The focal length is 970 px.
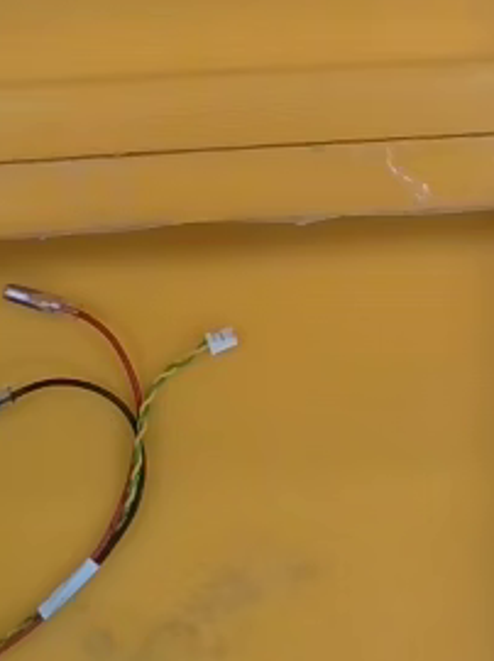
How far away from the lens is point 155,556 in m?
0.294

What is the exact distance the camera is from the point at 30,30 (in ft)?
0.858

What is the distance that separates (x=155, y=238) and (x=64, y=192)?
0.227 ft

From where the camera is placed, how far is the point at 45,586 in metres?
0.293

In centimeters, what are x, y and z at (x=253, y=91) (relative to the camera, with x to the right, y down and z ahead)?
(0.1, -5.1, 20.6)

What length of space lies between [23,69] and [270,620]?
0.179m

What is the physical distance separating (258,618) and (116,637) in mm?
44

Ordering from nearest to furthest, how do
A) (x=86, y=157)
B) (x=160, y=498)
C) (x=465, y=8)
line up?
(x=86, y=157) → (x=465, y=8) → (x=160, y=498)

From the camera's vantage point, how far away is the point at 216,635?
30.0 centimetres

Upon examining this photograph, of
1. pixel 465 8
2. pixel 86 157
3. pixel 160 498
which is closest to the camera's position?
pixel 86 157

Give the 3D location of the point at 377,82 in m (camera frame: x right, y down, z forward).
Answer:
(0.028, -0.053, 0.207)

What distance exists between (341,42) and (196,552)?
15.5 cm

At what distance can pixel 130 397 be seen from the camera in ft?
0.930

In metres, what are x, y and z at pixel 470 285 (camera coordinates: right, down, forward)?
(0.066, -0.013, 0.283)

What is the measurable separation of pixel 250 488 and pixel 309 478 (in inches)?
0.71

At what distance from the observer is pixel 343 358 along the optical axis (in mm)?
285

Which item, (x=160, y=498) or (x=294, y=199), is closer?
(x=294, y=199)

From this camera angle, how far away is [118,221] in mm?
210

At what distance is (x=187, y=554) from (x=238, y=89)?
5.88 inches

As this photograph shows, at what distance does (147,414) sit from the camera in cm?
28.5

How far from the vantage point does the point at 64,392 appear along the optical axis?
0.925 ft

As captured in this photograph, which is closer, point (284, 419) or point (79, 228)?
point (79, 228)
